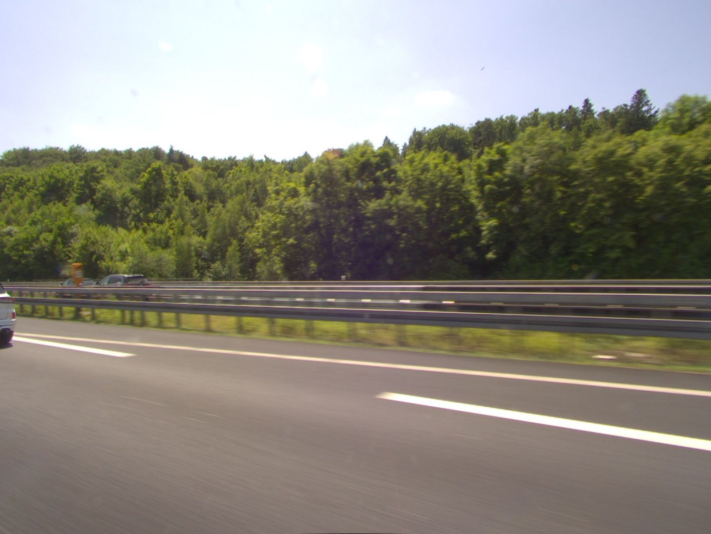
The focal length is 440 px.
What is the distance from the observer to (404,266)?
40.7 metres

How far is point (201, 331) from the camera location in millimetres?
12942

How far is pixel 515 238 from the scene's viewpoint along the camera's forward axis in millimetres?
40771

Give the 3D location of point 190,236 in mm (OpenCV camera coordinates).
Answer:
(-26170, -4702, 69201)

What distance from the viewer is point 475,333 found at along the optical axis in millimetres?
10350

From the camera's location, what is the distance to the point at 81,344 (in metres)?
10.2

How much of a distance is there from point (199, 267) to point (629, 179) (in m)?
61.7

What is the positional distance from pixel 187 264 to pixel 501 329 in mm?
65804

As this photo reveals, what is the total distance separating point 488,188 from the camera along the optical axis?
3883cm

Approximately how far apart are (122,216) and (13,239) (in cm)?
1775

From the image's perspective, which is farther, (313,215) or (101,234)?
(101,234)

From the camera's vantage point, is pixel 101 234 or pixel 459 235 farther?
pixel 101 234

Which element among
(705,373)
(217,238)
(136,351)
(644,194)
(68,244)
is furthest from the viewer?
(217,238)

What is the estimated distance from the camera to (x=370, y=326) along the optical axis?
38.8 ft

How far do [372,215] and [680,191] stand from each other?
71.1ft

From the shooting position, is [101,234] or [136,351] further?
[101,234]

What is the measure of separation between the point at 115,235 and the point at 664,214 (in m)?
73.2

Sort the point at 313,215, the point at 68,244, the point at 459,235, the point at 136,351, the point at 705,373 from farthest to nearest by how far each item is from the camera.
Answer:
1. the point at 68,244
2. the point at 459,235
3. the point at 313,215
4. the point at 136,351
5. the point at 705,373

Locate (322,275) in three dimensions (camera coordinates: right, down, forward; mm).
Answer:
(-3660, 931, 48591)

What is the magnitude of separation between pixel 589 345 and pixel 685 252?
1070 inches

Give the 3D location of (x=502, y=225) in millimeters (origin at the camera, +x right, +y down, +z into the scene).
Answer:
(14317, -3883, 42548)

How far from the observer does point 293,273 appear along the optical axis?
44.0m

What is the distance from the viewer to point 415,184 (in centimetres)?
3894
